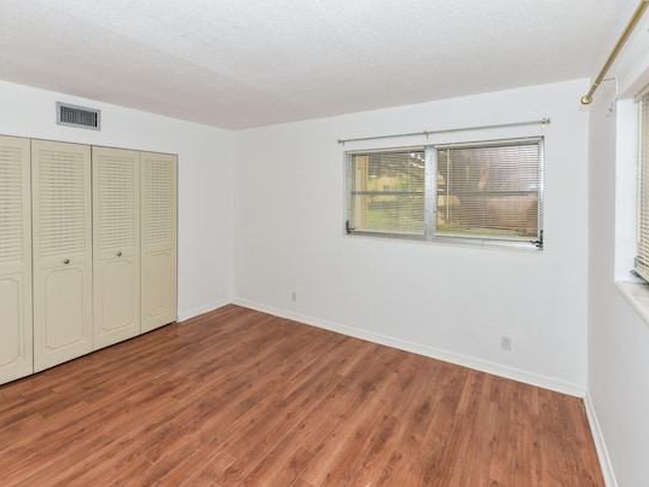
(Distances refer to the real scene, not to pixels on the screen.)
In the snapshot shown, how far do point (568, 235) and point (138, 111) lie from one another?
4167 mm

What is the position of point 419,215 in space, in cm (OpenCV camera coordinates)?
(94, -28, 356)

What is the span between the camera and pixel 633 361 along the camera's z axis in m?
1.69

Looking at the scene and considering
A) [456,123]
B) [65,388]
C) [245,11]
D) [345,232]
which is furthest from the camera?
[345,232]

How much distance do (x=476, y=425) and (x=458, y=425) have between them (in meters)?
0.12

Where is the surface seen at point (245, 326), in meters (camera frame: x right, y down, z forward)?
(-0.95, 1.00, 4.17)

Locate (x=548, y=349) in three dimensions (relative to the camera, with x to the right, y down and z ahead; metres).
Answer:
(1.80, 0.86, 2.96)

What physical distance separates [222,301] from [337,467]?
3276 mm

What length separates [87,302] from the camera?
3303 millimetres

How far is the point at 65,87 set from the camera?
2.83 m

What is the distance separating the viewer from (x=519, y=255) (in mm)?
3044

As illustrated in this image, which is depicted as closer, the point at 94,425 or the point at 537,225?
the point at 94,425

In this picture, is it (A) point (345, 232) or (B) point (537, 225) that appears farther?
(A) point (345, 232)

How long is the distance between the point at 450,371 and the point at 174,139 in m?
3.82

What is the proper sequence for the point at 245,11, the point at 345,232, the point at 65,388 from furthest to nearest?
1. the point at 345,232
2. the point at 65,388
3. the point at 245,11

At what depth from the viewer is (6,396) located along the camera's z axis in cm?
256

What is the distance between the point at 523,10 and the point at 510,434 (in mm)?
2465

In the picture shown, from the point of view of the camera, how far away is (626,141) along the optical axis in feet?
6.52

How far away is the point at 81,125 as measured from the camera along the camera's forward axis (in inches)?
123

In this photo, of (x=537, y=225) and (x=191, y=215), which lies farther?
(x=191, y=215)

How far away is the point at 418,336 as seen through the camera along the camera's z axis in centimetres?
356

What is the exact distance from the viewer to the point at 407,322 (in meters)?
3.62

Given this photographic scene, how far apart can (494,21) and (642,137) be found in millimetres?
975
